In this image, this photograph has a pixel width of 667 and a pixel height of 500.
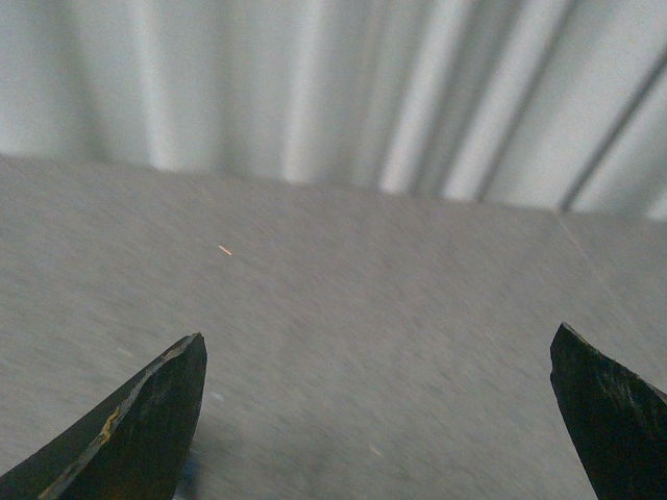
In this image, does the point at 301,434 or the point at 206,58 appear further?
the point at 206,58

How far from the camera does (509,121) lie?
45.5 centimetres

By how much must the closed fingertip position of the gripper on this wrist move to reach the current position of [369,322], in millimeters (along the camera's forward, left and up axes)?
(251, -22, -35)

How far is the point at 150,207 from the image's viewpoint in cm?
41.2

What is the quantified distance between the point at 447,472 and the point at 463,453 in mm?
19

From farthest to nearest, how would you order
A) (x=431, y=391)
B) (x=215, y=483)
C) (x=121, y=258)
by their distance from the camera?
(x=121, y=258), (x=431, y=391), (x=215, y=483)

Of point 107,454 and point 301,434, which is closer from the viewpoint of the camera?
point 107,454

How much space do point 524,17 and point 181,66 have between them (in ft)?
1.07

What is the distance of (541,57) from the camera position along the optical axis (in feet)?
1.34

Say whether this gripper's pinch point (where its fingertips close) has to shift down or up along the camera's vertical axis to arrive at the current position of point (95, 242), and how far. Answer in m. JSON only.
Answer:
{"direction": "up", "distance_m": 0.034}

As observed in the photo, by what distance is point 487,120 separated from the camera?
0.45 metres

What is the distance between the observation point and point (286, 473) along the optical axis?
0.25 meters

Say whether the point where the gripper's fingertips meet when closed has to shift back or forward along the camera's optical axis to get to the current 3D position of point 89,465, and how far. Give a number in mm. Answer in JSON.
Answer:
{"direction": "back", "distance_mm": 41}

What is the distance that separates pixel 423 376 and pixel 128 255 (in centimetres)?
26.8

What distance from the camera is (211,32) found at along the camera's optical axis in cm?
38.1

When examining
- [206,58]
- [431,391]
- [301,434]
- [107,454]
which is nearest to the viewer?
[107,454]

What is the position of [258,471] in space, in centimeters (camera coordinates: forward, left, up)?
(25.0, 4.5, -13.0)

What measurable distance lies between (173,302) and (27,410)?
0.12 m

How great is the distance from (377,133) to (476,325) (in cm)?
23.9

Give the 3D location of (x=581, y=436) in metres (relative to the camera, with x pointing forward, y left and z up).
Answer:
(0.087, -0.052, -0.038)

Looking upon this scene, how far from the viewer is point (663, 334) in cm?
40.3

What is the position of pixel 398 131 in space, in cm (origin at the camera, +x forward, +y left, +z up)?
(46.2, -7.3, 13.8)

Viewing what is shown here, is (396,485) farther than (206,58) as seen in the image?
No

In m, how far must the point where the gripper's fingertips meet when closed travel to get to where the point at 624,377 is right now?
0.05

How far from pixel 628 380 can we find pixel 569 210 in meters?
0.55

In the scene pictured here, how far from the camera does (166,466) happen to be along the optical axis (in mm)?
81

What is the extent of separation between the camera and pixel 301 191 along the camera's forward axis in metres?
0.48
